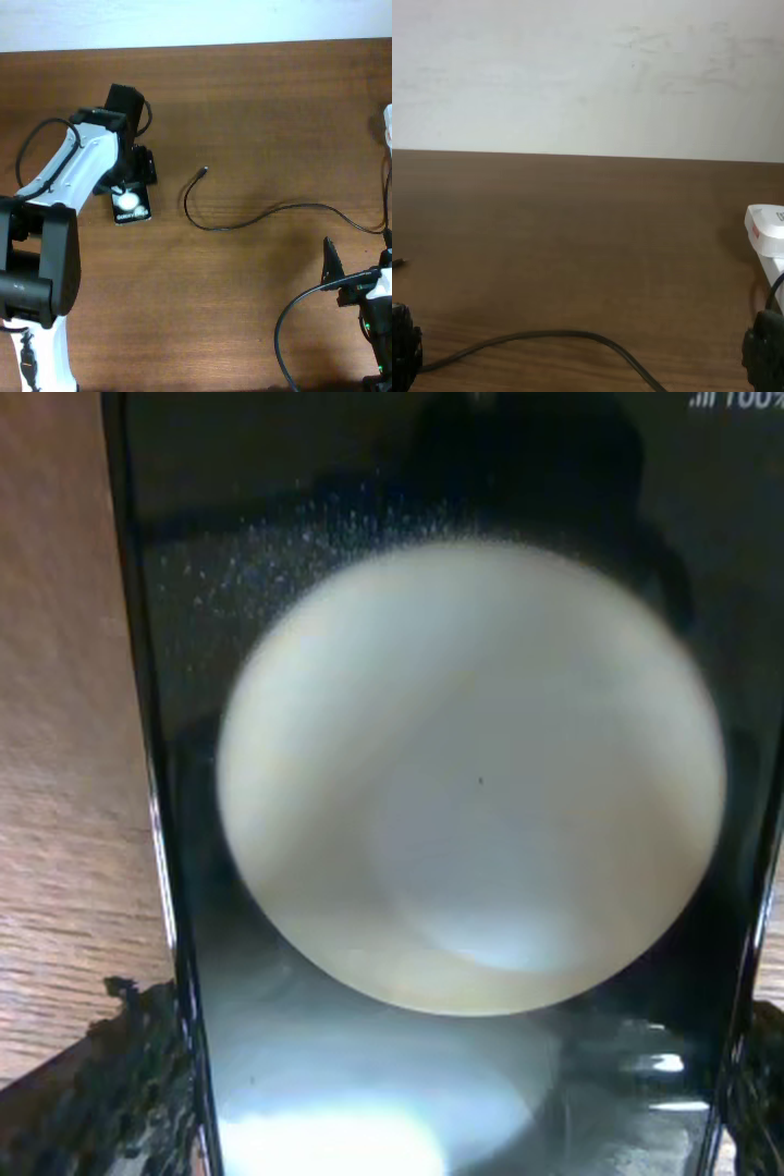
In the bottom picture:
- What distance lies between the phone at (475, 784) and the tips of the gripper? Reply in plain English.
- Roughly 3.9cm.
